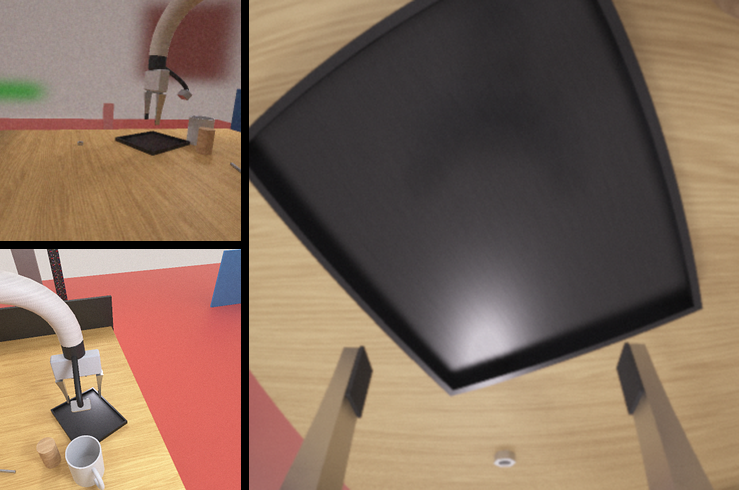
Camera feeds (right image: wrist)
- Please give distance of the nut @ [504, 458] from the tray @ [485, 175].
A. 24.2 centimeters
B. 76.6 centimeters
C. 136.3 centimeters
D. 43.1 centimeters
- A
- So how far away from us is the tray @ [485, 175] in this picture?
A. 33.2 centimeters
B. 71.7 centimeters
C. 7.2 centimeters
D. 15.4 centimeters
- D
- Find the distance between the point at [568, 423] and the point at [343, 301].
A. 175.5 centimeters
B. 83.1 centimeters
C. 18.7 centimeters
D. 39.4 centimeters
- C
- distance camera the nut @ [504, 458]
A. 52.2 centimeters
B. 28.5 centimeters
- B
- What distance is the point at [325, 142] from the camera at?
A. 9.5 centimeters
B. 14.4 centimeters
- B
